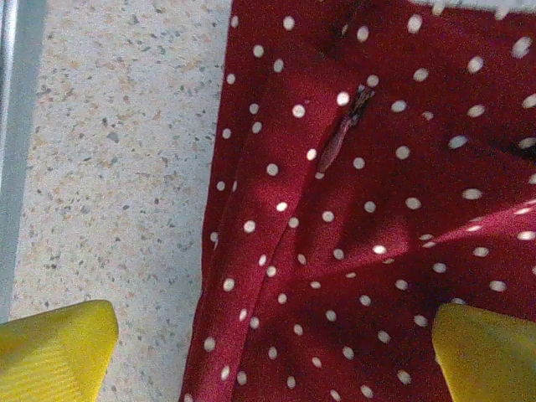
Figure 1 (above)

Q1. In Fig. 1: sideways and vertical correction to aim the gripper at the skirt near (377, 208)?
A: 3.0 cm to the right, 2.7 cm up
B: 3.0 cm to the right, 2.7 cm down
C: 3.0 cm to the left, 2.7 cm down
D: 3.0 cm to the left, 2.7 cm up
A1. A

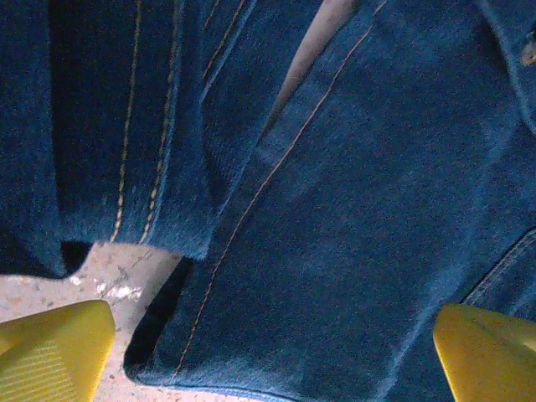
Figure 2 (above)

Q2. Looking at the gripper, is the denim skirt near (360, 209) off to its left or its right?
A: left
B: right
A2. B

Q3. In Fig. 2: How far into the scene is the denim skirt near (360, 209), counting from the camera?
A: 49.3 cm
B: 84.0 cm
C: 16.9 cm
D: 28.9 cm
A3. C

